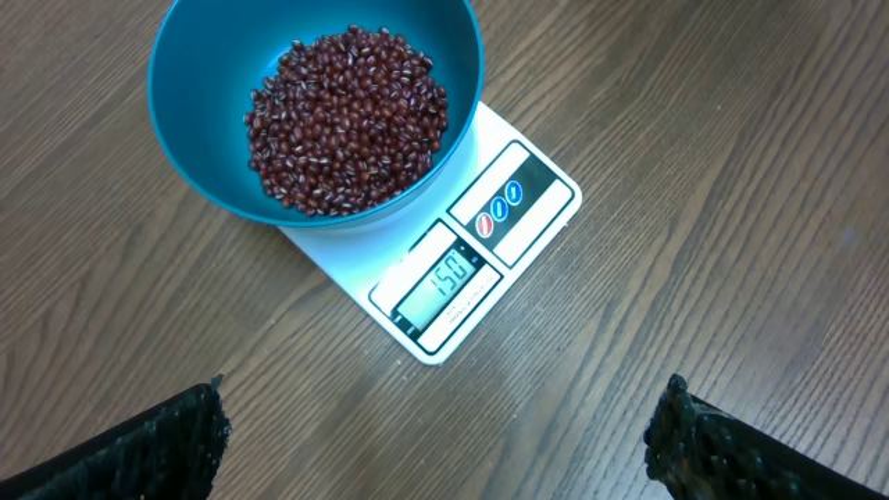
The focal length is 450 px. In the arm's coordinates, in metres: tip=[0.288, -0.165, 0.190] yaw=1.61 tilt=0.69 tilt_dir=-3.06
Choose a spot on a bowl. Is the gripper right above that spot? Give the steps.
Bowl: pixel (224, 40)
Spot straight below the gripper: (455, 374)
Gap right in the image: about -0.134 m
Gap up in the image: about 0.187 m
Image right, in the arm's axes = (cos(yaw), sin(yaw)) = (cos(1.61), sin(1.61)) = (-0.039, 0.999)
Image up, in the arm's axes = (-sin(yaw), cos(yaw)) = (-0.999, -0.039)
Move = gap right * image right + gap up * image up = -0.134 * (-0.039, 0.999) + 0.187 * (-0.999, -0.039) = (-0.182, -0.141) m
New position = tip + move = (0.288, -0.165) + (-0.182, -0.141) = (0.106, -0.306) m
Distance to move = sqrt((-0.182)^2 + (-0.141)^2) = 0.230 m
Lined up (within 0.02 m)? 0.230 >= 0.02, so no
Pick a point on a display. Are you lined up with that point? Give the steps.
Display: pixel (439, 285)
Spot straight below the gripper: (455, 374)
Gap right in the image: about -0.010 m
Gap up in the image: about 0.054 m
Image right, in the arm's axes = (cos(yaw), sin(yaw)) = (cos(1.61), sin(1.61)) = (-0.039, 0.999)
Image up, in the arm's axes = (-sin(yaw), cos(yaw)) = (-0.999, -0.039)
Move = gap right * image right + gap up * image up = -0.010 * (-0.039, 0.999) + 0.054 * (-0.999, -0.039) = (-0.054, -0.012) m
New position = tip + move = (0.288, -0.165) + (-0.054, -0.012) = (0.234, -0.177) m
Distance to move = sqrt((-0.054)^2 + (-0.012)^2) = 0.055 m
Lined up (within 0.02 m)? 0.055 >= 0.02, so no
